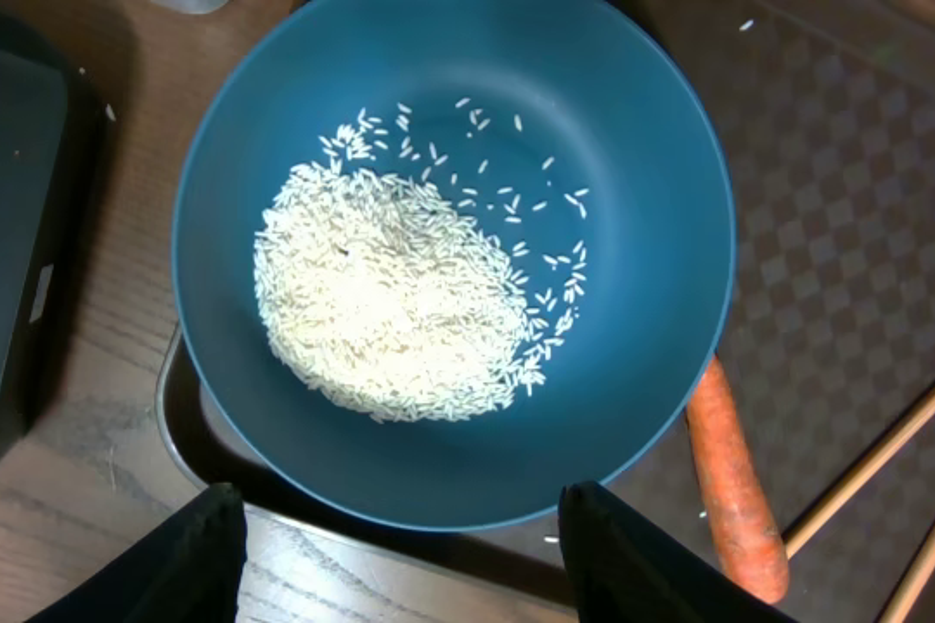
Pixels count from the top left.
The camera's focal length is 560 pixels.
I need to move sideways to line up with the blue bowl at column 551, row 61, and the move is 5.7 centimeters right.
Along the tool axis, the blue bowl sits beyond the tool tip by 16.6 centimeters.
